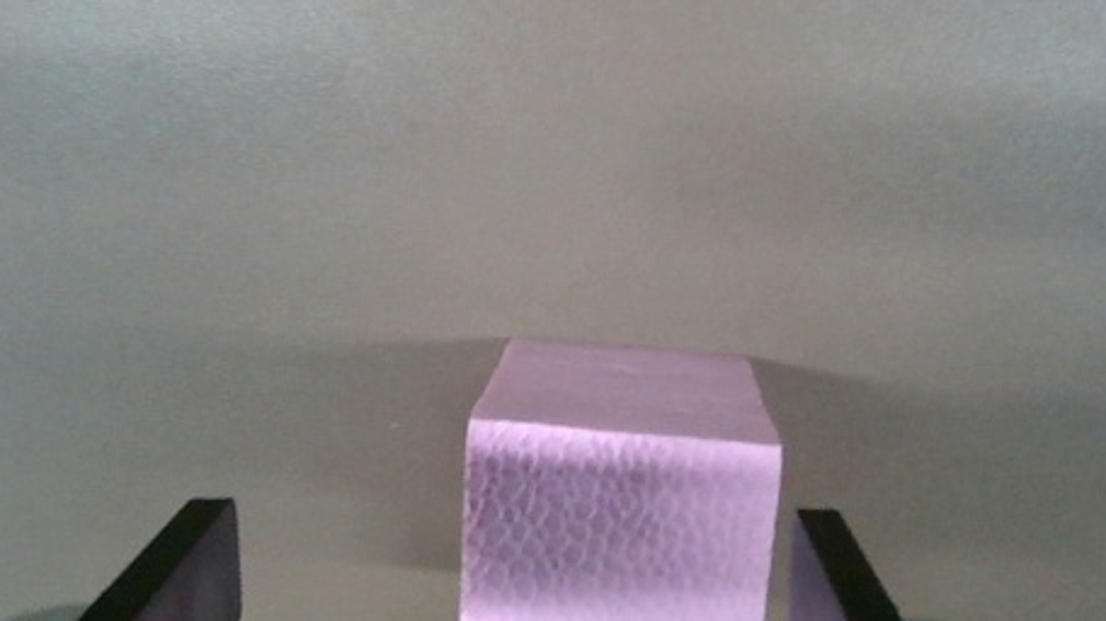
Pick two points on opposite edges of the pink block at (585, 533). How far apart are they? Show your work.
Real size: about 5.9 cm
Edges: (461, 523), (773, 550)
Size in pixels = sqrt((773 - 461)^2 + (550 - 523)^2) = 313 px
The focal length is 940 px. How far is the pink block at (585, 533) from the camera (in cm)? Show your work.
Depth = focal length * real size / size in pixels = 940 * 5.9 / 313 = 17.7 cm
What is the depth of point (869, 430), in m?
0.233
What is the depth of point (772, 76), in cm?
22.6
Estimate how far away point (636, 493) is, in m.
0.176
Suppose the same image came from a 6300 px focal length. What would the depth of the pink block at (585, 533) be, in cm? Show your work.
Depth = focal length * real size / size in pixels = 6300 * 5.9 / 313 = 118.8 cm
